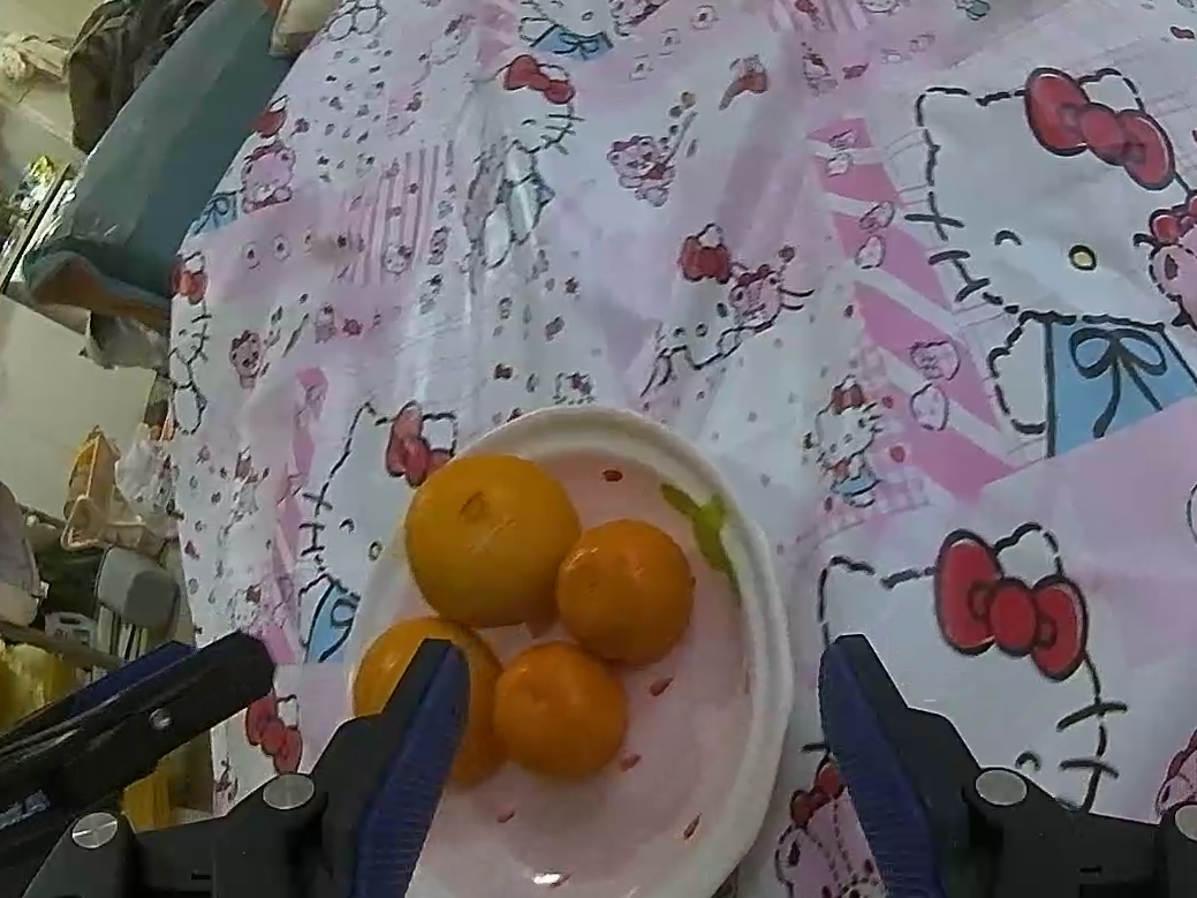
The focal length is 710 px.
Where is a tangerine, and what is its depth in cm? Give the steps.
Pixel: (489, 528)
Opposite edges: (491, 455), (491, 625)
Size in pixels = 625 - 455 = 170 px
Actual size ≈ 5.7 cm
Distance = focal length × actual size / size in pixels = 710 × 5.7 / 170 = 23.8 cm
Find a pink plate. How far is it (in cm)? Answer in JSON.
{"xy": [540, 876], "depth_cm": 21.6}
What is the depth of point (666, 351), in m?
0.263
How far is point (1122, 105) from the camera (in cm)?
17.2
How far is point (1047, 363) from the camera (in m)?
0.174
